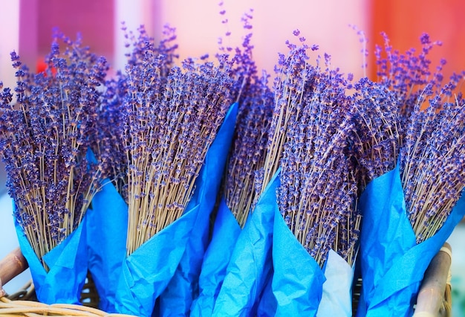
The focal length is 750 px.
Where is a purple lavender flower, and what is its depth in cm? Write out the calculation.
Position in the image: (313, 155)
Edge pixels: (298, 32), (322, 264)
Apparent size = sqrt((322 - 298)^2 + (264 - 32)^2) = 233 px
Real size: about 25.9 cm
Depth = focal length * real size / apparent size = 750 * 25.9 / 233 = 83.4 cm
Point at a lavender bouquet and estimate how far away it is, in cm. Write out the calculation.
Position in the image: (116, 170)
Edge pixels: (100, 306), (140, 27)
Apparent size = sqrt((140 - 100)^2 + (306 - 27)^2) = 282 px
Real size: about 35.0 cm
Depth = focal length * real size / apparent size = 750 * 35.0 / 282 = 93.1 cm
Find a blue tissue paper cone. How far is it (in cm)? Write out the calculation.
Position in the image: (107, 242)
Edge pixels: (105, 310), (108, 179)
Apparent size = sqrt((108 - 105)^2 + (310 - 179)^2) = 131 px
Real size: about 16.1 cm
Depth = focal length * real size / apparent size = 750 * 16.1 / 131 = 92.2 cm
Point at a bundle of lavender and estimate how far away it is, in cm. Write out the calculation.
Position in the image: (237, 173)
Edge pixels: (210, 314), (250, 13)
Apparent size = sqrt((250 - 210)^2 + (314 - 13)^2) = 304 px
Real size: about 37.1 cm
Depth = focal length * real size / apparent size = 750 * 37.1 / 304 = 91.5 cm
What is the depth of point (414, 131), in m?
0.840
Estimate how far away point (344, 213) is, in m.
0.846
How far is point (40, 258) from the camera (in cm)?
88.8
